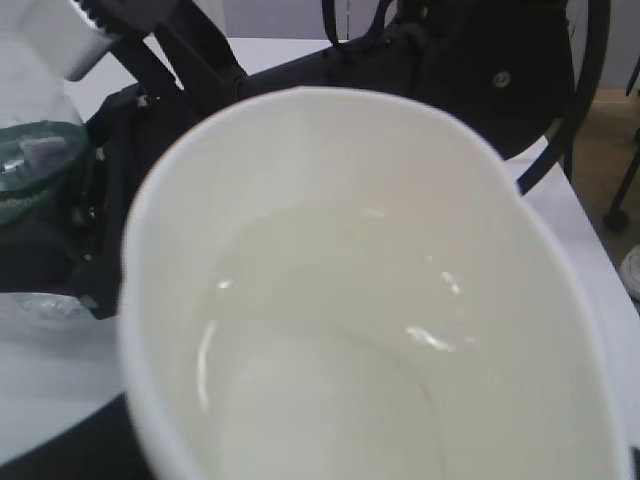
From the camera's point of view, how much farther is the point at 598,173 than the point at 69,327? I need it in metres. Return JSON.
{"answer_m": 1.23}
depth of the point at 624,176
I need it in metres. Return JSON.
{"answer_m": 1.44}
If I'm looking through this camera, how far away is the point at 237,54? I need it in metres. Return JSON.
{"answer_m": 0.48}
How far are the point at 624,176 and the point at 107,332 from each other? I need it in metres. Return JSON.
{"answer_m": 1.57}
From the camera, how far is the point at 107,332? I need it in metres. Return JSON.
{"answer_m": 0.23}
